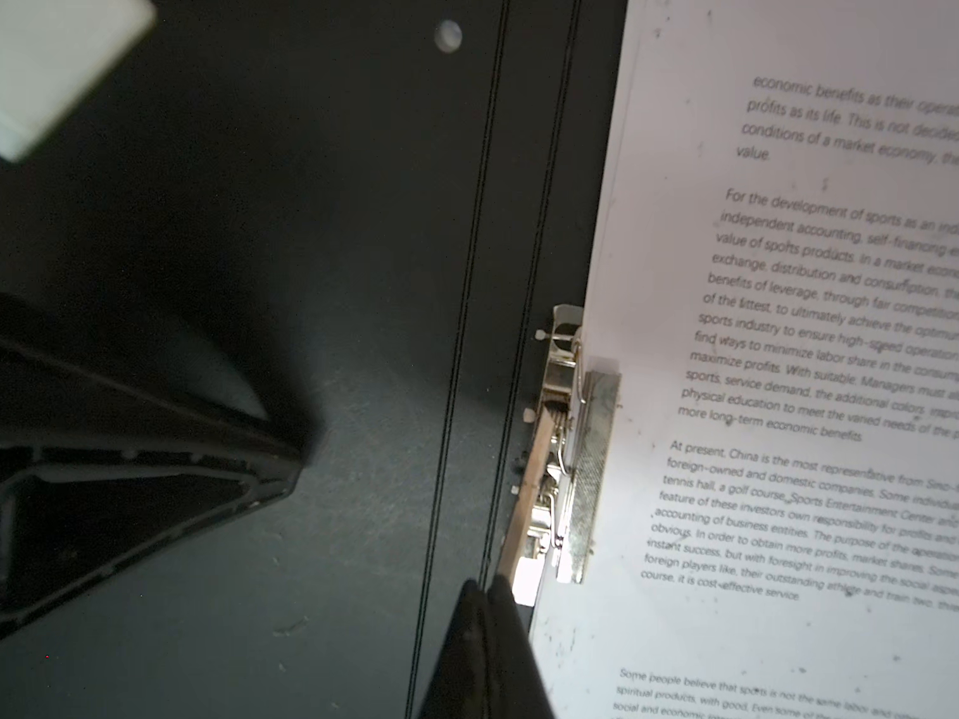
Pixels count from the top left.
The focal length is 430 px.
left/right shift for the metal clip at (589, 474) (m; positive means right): 0.036
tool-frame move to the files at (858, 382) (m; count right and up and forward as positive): [0.116, 0.024, 0.050]
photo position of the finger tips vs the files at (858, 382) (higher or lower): lower
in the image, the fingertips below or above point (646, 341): below
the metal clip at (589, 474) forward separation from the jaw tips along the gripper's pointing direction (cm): 4.7
